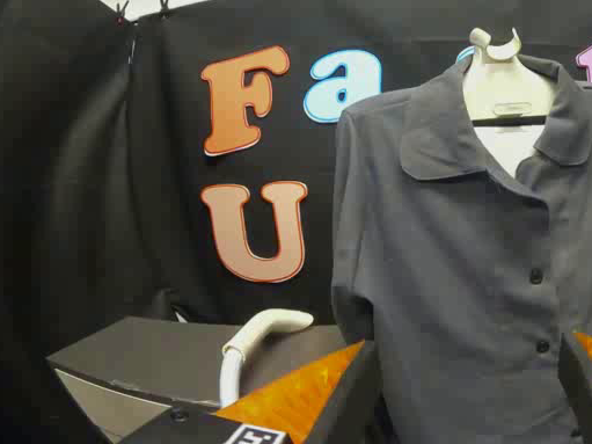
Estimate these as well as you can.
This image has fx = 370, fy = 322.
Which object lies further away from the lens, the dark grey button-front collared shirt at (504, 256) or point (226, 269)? point (226, 269)
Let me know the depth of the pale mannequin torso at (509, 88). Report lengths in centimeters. 35.6
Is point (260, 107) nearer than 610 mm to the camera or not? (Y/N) N.
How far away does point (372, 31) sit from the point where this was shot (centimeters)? 95.7
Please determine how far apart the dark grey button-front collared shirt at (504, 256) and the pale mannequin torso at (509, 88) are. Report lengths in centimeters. 22.9
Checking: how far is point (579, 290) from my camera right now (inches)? 12.6
